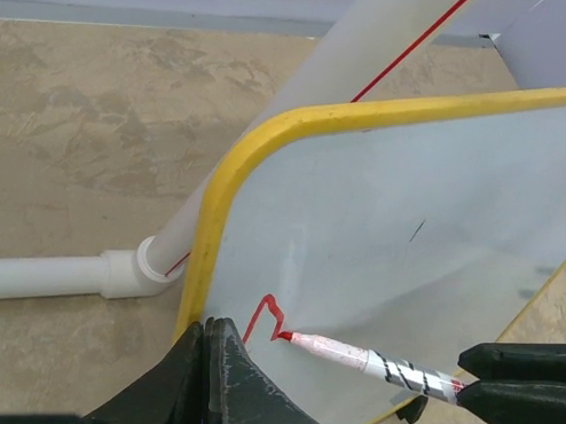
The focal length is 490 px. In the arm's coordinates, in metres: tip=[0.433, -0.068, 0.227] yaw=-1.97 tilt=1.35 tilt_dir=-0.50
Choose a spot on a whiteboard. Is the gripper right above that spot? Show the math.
Whiteboard: pixel (405, 227)
Where the gripper would land: (91, 421)
Error right in the image ≈ 0.073 m
Error up in the image ≈ 0.046 m
Image right, in the arm's axes = (cos(yaw), sin(yaw)) = (cos(-1.97), sin(-1.97)) = (-0.389, -0.921)
Image up, in the arm's axes = (-sin(yaw), cos(yaw)) = (0.921, -0.389)
Move = error right × image right + error up × image up = 0.073 × (-0.389, -0.921) + 0.046 × (0.921, -0.389) = (0.014, -0.085) m
Goal = tip + move = (0.433, -0.068) + (0.014, -0.085) = (0.447, -0.153) m
Length of the move = √(0.014² + (-0.085)²) = 0.086 m
Lined up (within 0.02 m)? 0.086 ≥ 0.02, so no
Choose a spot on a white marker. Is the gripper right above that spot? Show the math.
White marker: pixel (394, 370)
Where the gripper would land: (91, 421)
Error right in the image ≈ 0.077 m
Error up in the image ≈ -0.002 m
Image right, in the arm's axes = (cos(yaw), sin(yaw)) = (cos(-1.97), sin(-1.97)) = (-0.389, -0.921)
Image up, in the arm's axes = (-sin(yaw), cos(yaw)) = (0.921, -0.389)
Move = error right × image right + error up × image up = 0.077 × (-0.389, -0.921) + (-0.002) × (0.921, -0.389) = (-0.032, -0.070) m
Goal = tip + move = (0.433, -0.068) + (-0.032, -0.070) = (0.401, -0.138) m
Length of the move = √((-0.032)² + (-0.070)²) = 0.077 m
Lined up (within 0.02 m)? 0.077 ≥ 0.02, so no
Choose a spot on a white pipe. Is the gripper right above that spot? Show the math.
White pipe: pixel (408, 1)
Where the gripper would land: (91, 421)
Error right in the image ≈ 0.027 m
Error up in the image ≈ 0.075 m
Image right, in the arm's axes = (cos(yaw), sin(yaw)) = (cos(-1.97), sin(-1.97)) = (-0.389, -0.921)
Image up, in the arm's axes = (-sin(yaw), cos(yaw)) = (0.921, -0.389)
Move = error right × image right + error up × image up = 0.027 × (-0.389, -0.921) + 0.075 × (0.921, -0.389) = (0.059, -0.054) m
Goal = tip + move = (0.433, -0.068) + (0.059, -0.054) = (0.492, -0.122) m
Length of the move = √(0.059² + (-0.054)²) = 0.080 m
Lined up (within 0.02 m)? 0.080 ≥ 0.02, so no
